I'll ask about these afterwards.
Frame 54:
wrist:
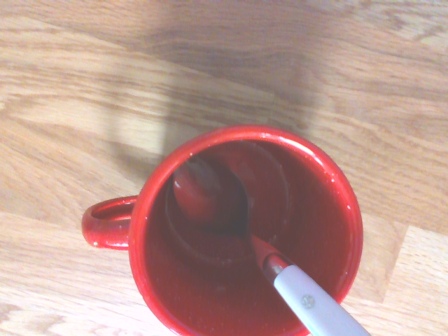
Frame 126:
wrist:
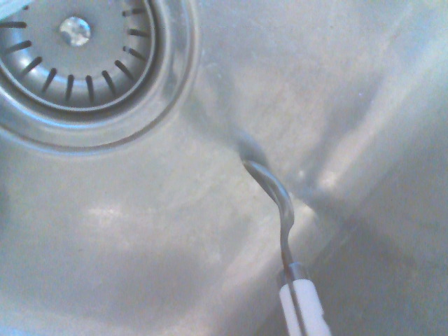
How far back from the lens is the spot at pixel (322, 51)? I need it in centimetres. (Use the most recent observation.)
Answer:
About 19.5 centimetres
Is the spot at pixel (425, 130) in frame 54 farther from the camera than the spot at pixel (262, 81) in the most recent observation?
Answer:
Yes
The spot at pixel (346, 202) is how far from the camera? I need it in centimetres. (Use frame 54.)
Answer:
About 16.1 centimetres
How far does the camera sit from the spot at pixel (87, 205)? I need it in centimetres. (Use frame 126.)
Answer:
About 20.8 centimetres
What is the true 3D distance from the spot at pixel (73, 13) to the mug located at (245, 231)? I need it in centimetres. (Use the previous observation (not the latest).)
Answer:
About 14.1 centimetres
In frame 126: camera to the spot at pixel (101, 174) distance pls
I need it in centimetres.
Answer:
About 20.2 centimetres
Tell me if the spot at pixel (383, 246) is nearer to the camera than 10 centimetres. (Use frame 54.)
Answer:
No
